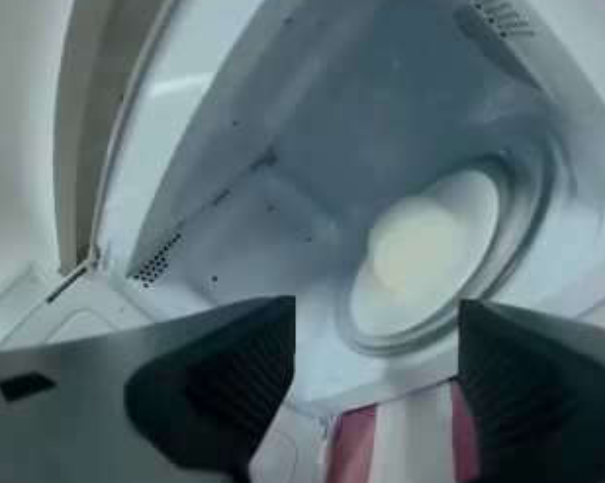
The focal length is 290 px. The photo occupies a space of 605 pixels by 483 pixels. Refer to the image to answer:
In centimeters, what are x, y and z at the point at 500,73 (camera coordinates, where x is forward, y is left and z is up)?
(23.5, -21.1, 17.6)

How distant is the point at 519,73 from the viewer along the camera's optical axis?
134 mm

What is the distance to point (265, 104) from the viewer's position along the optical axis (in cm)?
27.4

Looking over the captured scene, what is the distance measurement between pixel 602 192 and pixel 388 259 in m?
0.140

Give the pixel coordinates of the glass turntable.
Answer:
(515, 223)

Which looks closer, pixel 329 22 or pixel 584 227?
pixel 584 227

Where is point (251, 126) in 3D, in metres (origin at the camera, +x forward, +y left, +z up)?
(0.286, 0.055, 0.113)

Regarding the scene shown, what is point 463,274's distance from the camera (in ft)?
0.554

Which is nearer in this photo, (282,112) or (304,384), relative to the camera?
(304,384)

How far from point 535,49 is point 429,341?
166 millimetres

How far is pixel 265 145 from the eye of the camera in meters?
0.358

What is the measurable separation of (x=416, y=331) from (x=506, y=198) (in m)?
0.109

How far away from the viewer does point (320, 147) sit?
1.228ft

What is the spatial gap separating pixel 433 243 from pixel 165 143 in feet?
0.546

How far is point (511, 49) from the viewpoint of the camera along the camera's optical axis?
0.353ft

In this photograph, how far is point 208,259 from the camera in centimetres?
28.3

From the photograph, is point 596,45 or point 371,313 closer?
point 596,45

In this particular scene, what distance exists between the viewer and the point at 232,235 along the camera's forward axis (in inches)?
12.52
